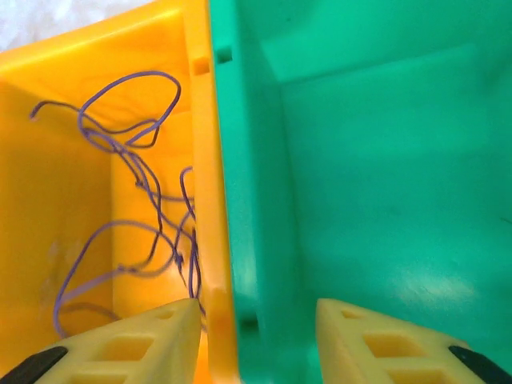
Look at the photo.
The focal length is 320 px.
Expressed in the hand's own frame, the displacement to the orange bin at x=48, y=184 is 11.3 cm to the left, 0.4 cm up and 8.7 cm forward.
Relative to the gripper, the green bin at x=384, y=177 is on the right.
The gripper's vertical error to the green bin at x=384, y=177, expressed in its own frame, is 1.2 cm up.
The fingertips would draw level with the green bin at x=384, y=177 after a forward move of 7.8 cm.
